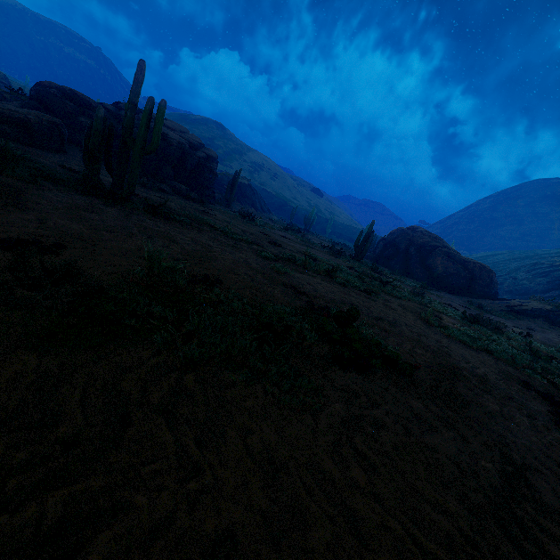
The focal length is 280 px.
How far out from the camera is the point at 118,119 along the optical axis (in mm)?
19450

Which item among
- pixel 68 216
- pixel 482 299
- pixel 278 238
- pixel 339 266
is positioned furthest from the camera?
pixel 482 299

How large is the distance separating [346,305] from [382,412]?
12.5ft

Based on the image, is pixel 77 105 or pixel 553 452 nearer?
pixel 553 452

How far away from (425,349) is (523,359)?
4266 millimetres

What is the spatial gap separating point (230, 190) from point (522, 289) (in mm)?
39639

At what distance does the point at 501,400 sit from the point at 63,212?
7.95m

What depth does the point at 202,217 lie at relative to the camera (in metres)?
11.3

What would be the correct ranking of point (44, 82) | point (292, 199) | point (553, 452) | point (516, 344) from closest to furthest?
point (553, 452), point (516, 344), point (44, 82), point (292, 199)

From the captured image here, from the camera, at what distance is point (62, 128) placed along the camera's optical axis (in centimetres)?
1380

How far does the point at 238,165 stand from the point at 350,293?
68987mm

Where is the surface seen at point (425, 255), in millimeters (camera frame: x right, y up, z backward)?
(12853, 2129, -25325)

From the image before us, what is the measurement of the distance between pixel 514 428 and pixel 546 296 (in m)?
40.5

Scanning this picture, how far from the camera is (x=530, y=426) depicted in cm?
379

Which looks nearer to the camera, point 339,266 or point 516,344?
point 516,344

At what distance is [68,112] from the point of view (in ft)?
55.9

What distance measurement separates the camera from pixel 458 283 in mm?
23354

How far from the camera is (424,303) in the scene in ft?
39.5

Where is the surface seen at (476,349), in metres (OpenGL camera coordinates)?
(4.95, -1.75, -7.18)

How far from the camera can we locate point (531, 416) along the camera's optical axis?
417 cm

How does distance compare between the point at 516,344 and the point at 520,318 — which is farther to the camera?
the point at 520,318

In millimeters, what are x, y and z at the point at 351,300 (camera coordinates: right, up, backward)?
(1800, -519, -7218)

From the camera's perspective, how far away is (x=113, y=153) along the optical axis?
1777 centimetres
